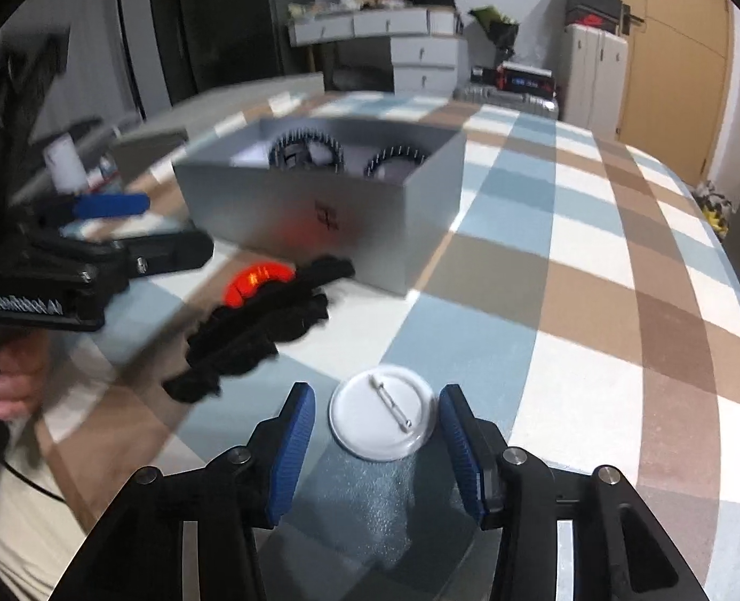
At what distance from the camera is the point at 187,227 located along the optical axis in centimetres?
24.7

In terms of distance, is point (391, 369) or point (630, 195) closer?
point (391, 369)

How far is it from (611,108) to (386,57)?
1.384 metres

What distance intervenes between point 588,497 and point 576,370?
0.276 feet

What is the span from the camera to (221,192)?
0.608ft

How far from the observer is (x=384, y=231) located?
0.144 meters

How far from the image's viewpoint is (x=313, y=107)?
0.508 metres

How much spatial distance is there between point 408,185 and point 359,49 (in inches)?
89.02

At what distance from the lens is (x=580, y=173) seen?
28.0cm

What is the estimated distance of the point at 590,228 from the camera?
8.13 inches

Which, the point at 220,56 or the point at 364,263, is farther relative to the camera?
the point at 220,56

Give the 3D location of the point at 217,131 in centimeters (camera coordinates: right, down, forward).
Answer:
(-23.7, -26.2, 42.2)

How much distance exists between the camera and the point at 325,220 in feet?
0.516

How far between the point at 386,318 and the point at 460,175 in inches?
4.26

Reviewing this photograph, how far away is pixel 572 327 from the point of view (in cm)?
14.6

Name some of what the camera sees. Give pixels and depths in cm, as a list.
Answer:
- checked tablecloth [572,278]: 17.1 cm
- round white pin badge [381,412]: 12.3 cm

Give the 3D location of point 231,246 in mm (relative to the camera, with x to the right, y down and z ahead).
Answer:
(-99, -39, 218)
